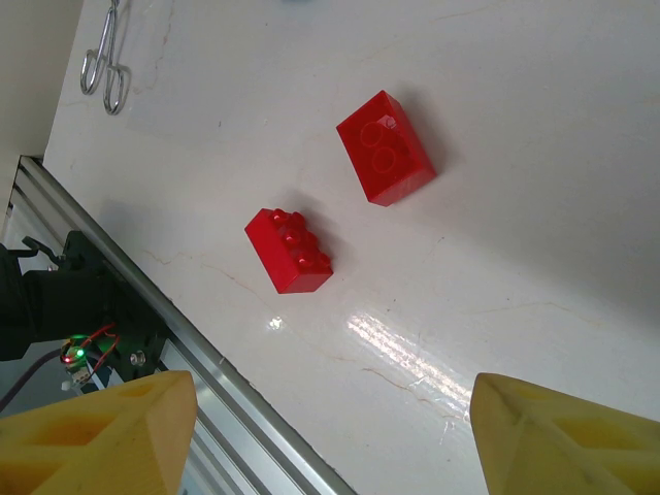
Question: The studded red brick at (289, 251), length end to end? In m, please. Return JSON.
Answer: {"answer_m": 0.054}

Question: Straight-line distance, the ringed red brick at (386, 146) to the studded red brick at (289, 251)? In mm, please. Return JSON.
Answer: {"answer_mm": 76}

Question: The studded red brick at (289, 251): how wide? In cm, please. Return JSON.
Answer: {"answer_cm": 3.6}

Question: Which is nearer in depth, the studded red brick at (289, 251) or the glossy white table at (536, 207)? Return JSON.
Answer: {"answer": "glossy white table"}

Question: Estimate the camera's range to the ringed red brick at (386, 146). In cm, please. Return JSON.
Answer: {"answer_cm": 20.1}

